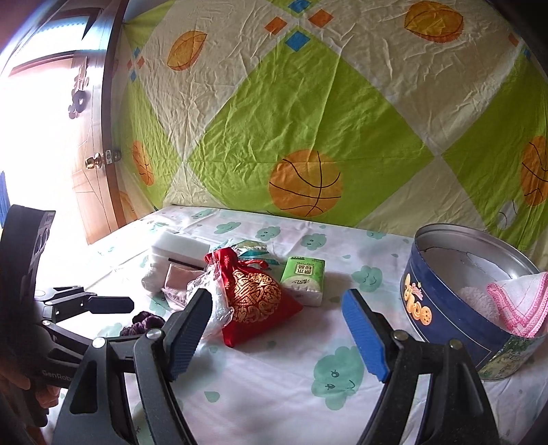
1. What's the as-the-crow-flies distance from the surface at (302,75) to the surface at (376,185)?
245 mm
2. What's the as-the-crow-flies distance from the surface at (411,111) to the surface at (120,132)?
918 mm
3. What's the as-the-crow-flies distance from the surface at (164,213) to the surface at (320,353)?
561 mm
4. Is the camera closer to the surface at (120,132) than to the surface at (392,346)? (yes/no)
no
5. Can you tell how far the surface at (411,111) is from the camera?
252 mm
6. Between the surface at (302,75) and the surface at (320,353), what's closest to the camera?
the surface at (320,353)
